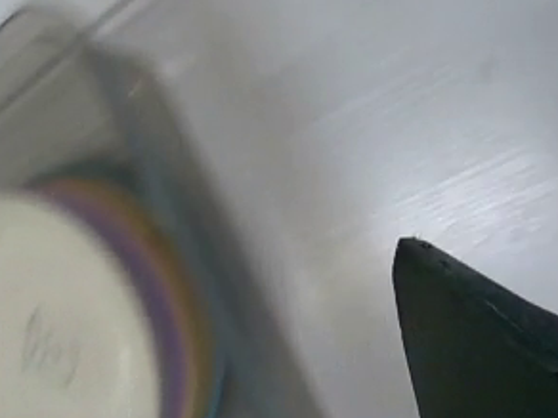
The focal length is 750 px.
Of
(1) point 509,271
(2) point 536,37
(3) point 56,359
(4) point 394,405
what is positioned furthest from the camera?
(3) point 56,359

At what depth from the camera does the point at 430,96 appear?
0.364 m

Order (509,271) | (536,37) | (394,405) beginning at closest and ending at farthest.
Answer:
(536,37), (509,271), (394,405)

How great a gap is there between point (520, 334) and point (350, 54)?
29.7 centimetres

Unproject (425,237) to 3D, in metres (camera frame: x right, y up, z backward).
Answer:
(0.071, -0.013, -0.378)

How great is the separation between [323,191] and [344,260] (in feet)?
0.123

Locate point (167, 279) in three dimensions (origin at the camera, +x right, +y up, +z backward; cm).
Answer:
(-6.3, -3.9, -41.6)

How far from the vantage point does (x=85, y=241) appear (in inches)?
16.08

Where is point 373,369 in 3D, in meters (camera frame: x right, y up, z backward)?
(0.048, -0.083, -0.405)

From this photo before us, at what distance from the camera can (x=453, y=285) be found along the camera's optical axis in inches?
4.66

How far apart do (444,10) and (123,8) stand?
19.5cm

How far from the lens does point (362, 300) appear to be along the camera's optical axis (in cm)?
40.1

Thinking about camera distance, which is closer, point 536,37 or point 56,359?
point 536,37

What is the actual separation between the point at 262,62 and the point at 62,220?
14.2cm

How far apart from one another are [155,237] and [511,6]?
223mm

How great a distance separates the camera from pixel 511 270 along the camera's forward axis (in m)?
0.362

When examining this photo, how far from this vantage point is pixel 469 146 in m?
0.360

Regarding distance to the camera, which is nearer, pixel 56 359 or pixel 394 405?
pixel 394 405

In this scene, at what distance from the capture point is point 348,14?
1.234ft

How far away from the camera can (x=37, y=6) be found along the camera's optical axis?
0.473m

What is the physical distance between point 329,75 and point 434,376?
27.7 centimetres

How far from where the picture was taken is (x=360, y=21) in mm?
374

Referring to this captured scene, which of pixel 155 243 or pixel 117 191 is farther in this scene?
pixel 117 191
